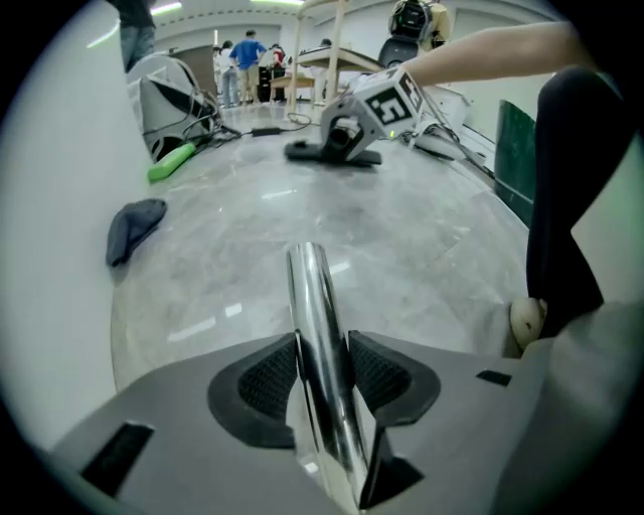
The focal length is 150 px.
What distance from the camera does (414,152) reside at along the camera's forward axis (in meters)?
0.648

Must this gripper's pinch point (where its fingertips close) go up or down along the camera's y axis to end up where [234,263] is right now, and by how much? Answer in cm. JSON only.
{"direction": "up", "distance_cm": 4.7}

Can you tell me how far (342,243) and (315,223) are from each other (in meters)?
0.053

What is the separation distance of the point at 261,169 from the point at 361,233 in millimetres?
284

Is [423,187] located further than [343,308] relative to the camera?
Yes

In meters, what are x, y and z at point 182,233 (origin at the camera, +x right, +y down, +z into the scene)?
(-0.216, -0.038, 0.189)

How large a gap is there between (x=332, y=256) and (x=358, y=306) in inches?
2.74

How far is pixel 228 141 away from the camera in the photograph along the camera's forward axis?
457 millimetres

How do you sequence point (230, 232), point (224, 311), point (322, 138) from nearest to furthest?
point (224, 311) < point (230, 232) < point (322, 138)

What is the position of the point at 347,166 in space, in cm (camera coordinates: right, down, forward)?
(7.4, -25.0, 37.3)

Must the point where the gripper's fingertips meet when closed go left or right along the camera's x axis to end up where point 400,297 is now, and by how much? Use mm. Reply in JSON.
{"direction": "right", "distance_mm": 91}

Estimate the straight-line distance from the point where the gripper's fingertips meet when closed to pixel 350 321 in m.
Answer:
0.048

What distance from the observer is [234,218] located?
0.216 m

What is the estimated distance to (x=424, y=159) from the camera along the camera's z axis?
1.961 ft

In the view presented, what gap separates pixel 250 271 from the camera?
6.68 inches

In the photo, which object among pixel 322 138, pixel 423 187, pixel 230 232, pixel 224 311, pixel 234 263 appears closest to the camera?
pixel 224 311

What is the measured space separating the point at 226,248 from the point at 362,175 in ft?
1.142

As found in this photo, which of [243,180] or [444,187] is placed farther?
[444,187]

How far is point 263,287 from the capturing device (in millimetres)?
161

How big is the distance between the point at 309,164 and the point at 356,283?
332 millimetres

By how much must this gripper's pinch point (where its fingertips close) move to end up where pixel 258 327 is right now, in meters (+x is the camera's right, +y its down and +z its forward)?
(-0.070, 0.015, 0.027)

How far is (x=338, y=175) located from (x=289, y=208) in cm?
17.4

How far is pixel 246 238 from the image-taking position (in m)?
0.196

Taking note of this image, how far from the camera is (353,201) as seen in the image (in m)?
0.275

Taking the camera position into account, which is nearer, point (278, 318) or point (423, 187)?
point (278, 318)

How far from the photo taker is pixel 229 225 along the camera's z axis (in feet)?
0.679

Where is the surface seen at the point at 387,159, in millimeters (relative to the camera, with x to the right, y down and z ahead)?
(246, -362, 471)
